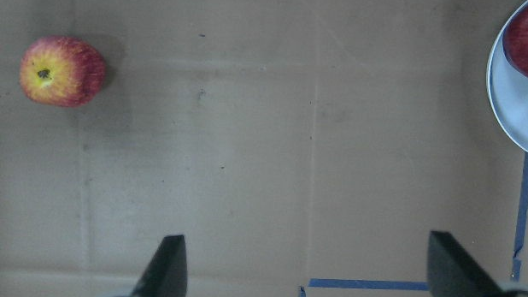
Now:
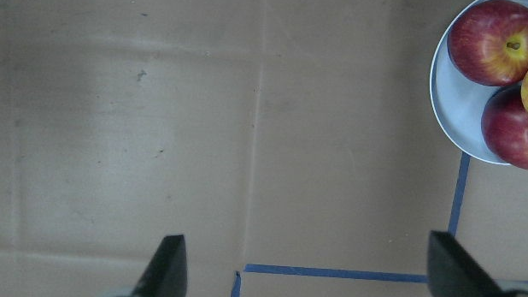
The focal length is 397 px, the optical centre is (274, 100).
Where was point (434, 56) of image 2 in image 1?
[490, 58]
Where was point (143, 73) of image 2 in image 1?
[203, 91]
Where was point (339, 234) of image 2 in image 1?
[403, 243]
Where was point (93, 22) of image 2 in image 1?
[154, 46]
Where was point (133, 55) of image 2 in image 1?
[193, 75]
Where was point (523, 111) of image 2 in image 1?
out of view
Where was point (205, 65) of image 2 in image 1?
[262, 80]
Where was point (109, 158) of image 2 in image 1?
[173, 177]
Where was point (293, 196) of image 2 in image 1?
[354, 206]
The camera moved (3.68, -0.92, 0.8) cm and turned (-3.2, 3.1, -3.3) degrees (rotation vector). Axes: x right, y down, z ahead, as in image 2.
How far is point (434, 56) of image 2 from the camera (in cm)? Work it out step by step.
Match in image 1: (490, 58)
Lens distortion: small
Without the rotation = (490, 58) rotated by (3.2, -3.1, 3.3) degrees = (467, 49)
Disparity in x = 467 − 434 = 33 px
Pixels from centre = 467 − 274 = 193 px
Depth = (focal length × move right − pixels from centre × move ahead) ÷ disparity = (397 × 3.68 − 193 × 0.8) ÷ 33 = (1460.96 − 154.4) ÷ 33 = 1306.56 ÷ 33 = 39.6 cm
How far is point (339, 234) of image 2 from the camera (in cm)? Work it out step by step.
Match in image 1: (403, 243)
Lens distortion: small
Without the rotation = (403, 243) rotated by (3.2, -3.1, 3.3) degrees = (370, 223)
Disparity in x = 370 − 339 = 31 px
Pixels from centre = 370 − 274 = 96 px
Depth = (focal length × move right − pixels from centre × move ahead) ÷ disparity = (397 × 3.68 − 96 × 0.8) ÷ 31 = (1460.96 − 76.8) ÷ 31 = 1384.16 ÷ 31 = 44.7 cm
